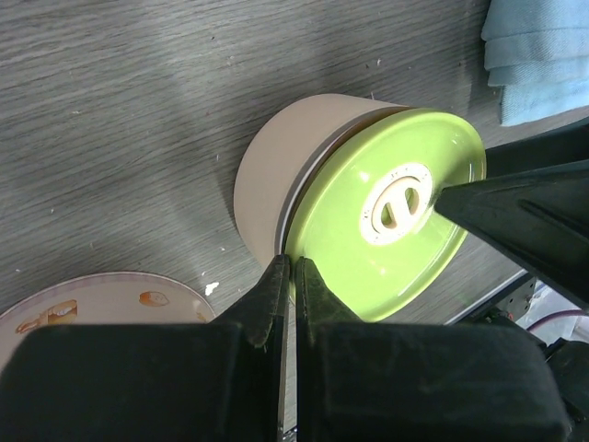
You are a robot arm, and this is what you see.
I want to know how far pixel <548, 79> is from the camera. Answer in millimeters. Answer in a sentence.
The camera is 237 millimeters from pixel <548, 79>.

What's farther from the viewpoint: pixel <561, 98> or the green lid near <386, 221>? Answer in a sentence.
It's pixel <561, 98>.

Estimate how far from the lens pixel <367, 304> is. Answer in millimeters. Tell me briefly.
Roughly 189 millimeters.

